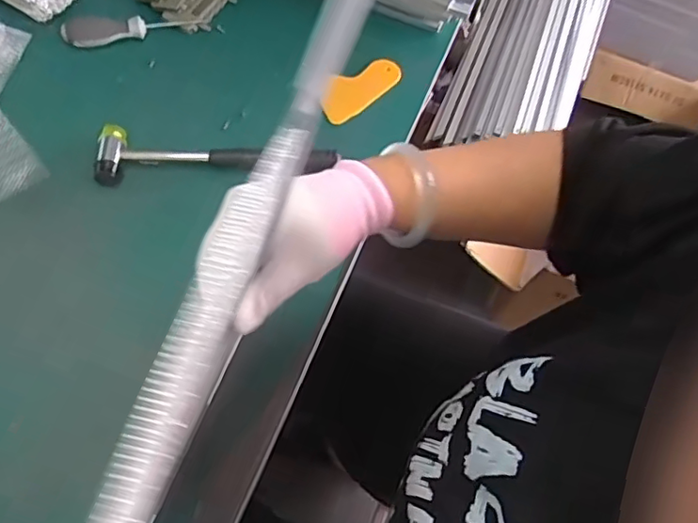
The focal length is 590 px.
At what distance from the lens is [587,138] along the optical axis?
0.446m

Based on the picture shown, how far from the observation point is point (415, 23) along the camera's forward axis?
699 mm

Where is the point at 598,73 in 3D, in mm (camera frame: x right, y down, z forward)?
(482, -362, 1135)

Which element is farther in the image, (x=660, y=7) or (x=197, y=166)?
(x=660, y=7)

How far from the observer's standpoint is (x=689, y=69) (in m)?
1.560

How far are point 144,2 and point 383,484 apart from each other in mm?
772

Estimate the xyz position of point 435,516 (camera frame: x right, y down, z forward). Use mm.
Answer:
(50, 147, 339)

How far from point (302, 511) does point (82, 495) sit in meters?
0.668

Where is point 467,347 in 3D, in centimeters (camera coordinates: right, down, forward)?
(14.9, 10.9, 74.3)

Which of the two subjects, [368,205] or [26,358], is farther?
[26,358]

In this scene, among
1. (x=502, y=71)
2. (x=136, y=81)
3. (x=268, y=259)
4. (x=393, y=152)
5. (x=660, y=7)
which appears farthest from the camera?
(x=660, y=7)

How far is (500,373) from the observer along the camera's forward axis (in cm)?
34.9

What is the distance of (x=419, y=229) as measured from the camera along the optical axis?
438 millimetres

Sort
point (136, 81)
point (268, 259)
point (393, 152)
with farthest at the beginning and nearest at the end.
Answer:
point (136, 81), point (393, 152), point (268, 259)

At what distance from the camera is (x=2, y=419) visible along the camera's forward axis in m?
0.487

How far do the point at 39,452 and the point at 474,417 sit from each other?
365mm

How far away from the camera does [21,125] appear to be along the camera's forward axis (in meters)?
0.606

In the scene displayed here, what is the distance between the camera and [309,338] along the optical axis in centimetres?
57.9

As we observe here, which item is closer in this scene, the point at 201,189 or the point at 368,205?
the point at 368,205

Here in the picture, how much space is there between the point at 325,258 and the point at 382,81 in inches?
14.12

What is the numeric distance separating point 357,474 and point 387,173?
0.752 meters

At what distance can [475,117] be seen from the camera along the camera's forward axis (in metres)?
1.069

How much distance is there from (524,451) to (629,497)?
0.184 feet
